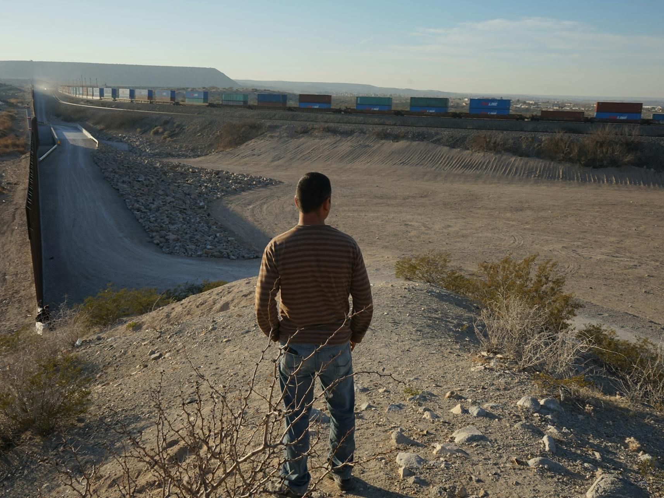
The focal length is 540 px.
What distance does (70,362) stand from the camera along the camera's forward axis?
313 inches

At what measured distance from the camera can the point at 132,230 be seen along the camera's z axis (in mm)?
20306

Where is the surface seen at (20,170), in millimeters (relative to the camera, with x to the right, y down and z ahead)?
(-18109, -4535, 31903)

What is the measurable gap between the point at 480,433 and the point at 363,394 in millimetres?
1299

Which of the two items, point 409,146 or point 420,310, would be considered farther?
point 409,146

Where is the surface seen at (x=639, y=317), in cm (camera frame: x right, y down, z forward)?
(709, 158, 1240)

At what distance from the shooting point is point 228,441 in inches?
141

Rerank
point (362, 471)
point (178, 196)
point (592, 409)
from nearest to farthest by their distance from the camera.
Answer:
point (362, 471) → point (592, 409) → point (178, 196)

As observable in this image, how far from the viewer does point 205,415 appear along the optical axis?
512 centimetres

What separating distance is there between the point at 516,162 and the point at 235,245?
21934mm

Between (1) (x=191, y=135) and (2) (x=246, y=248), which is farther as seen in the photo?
(1) (x=191, y=135)

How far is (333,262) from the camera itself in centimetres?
330

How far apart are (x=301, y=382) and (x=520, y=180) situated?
3160 centimetres

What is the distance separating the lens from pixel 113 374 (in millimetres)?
7539

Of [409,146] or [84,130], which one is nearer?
[409,146]

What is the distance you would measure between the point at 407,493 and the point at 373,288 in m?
6.04

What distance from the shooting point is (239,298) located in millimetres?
9671

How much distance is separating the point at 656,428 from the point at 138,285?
12.6 meters

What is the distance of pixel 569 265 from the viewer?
56.4ft

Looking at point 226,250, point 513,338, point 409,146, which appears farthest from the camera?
point 409,146

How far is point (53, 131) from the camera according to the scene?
48284 millimetres

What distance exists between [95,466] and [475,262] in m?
14.2

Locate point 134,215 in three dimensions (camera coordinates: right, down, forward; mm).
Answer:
(-7945, -1341, 22034)
